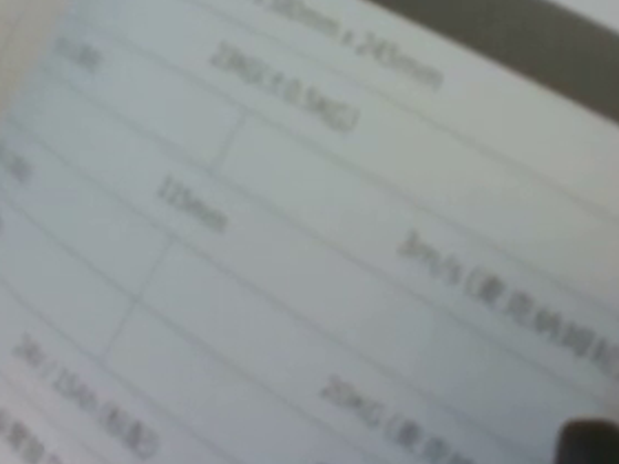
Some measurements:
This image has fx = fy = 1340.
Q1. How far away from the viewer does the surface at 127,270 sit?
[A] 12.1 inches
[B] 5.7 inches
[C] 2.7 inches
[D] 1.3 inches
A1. [B] 5.7 inches

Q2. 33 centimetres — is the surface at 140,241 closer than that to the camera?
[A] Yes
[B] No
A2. [A] Yes

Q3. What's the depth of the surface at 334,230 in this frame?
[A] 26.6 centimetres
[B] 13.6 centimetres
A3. [B] 13.6 centimetres

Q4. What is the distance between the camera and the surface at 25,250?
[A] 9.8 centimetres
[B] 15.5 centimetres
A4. [B] 15.5 centimetres

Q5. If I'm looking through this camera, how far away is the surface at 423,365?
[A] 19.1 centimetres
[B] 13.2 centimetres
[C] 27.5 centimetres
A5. [B] 13.2 centimetres

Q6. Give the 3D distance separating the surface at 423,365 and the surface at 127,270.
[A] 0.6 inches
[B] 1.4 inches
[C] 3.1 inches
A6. [B] 1.4 inches

